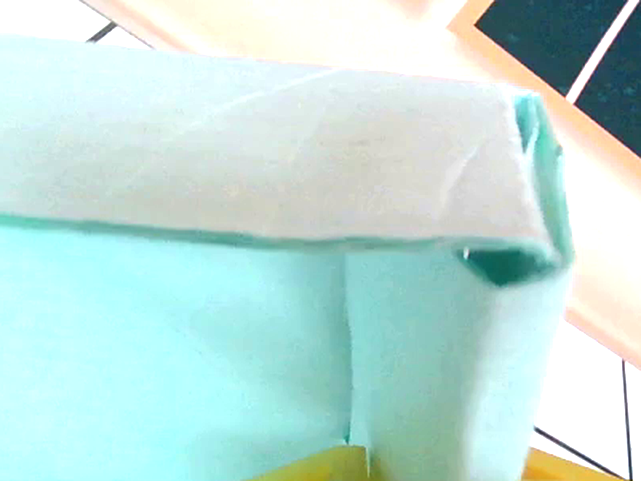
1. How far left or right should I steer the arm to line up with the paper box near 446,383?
Close to 0.002 metres right.
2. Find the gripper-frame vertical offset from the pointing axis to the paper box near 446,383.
Around 0.030 metres up, I think.
